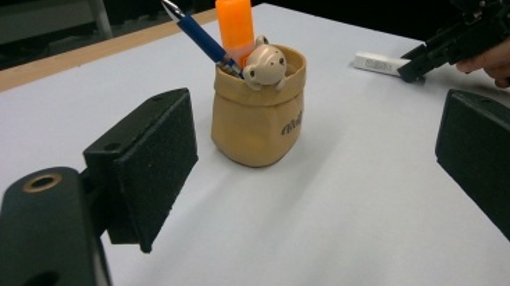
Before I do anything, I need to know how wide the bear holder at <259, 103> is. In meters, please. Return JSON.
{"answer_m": 0.070}
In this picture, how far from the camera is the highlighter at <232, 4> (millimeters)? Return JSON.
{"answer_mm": 217}
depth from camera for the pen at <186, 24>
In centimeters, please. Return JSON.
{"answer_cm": 20.4}
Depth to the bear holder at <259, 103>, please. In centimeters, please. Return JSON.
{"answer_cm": 21.9}
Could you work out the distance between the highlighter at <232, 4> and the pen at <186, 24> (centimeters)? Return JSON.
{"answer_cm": 3.6}
